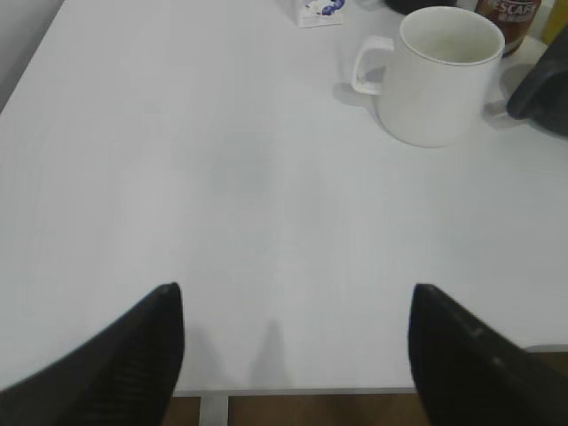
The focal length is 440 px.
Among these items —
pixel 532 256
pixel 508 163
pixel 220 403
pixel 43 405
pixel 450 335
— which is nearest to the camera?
pixel 43 405

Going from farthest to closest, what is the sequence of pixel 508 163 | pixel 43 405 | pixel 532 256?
pixel 508 163 → pixel 532 256 → pixel 43 405

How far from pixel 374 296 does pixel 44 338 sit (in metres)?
0.223

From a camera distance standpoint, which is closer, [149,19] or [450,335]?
[450,335]

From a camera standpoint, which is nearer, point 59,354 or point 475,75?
point 59,354

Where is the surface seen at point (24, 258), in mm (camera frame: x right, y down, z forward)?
(-193, 45, 327)

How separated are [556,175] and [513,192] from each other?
4.5 cm

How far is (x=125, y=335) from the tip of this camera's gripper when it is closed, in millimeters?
47

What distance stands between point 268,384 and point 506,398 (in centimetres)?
22.3

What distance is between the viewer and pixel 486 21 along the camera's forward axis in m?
0.359

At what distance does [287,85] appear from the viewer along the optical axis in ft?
1.461

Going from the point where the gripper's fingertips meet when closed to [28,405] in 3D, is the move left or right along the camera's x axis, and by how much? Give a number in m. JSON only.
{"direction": "left", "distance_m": 0.040}

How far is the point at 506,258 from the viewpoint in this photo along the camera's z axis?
1.058ft

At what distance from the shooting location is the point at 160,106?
42.7 cm

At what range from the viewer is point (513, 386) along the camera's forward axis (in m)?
0.071

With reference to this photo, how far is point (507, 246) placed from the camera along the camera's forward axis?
32.9 centimetres

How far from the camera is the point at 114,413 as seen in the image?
0.258 ft

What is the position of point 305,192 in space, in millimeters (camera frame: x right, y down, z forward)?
(18, -5, 362)

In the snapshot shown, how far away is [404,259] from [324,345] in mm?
89

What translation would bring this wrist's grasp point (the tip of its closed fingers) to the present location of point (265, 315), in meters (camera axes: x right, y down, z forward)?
(-0.015, 0.048, 0.178)

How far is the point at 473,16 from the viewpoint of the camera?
36.7 cm

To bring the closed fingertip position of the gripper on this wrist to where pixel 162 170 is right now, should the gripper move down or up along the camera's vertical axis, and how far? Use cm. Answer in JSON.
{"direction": "up", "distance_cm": 5.5}

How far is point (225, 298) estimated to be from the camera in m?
0.306

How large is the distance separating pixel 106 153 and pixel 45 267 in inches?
4.47

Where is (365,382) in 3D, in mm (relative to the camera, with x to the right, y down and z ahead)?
(50, 114, 272)

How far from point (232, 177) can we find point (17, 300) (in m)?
0.180
